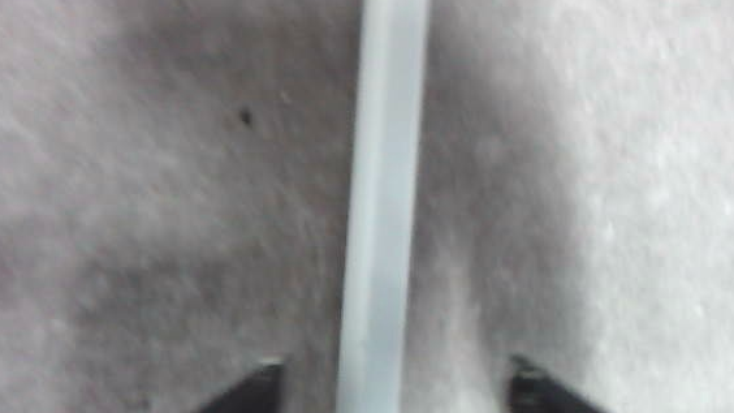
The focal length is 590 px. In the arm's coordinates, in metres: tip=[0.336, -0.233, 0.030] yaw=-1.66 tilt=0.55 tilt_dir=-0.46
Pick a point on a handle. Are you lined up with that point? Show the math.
Handle: at (381, 231)
Going straight down, the gripper lands at: (384, 374)
Gap right in the picture ≈ -0.001 m
Gap up in the picture ≈ 0.036 m
Picture right, in the arm's axes = (cos(yaw), sin(yaw)) = (cos(-1.66), sin(-1.66)) = (-0.089, -0.996)
Picture up, in the arm's axes = (-sin(yaw), cos(yaw)) = (0.996, -0.089)
Move = gap right * picture right + gap up * picture up = -0.001 * (-0.089, -0.996) + 0.036 * (0.996, -0.089) = (0.036, -0.002) m
Goal = tip + move = (0.336, -0.233) + (0.036, -0.002) = (0.372, -0.235) m
Length of the move = sqrt(0.036^2 + (-0.002)^2) = 0.036 m
Lined up (within 0.02 m)? 0.036 >= 0.02, so no
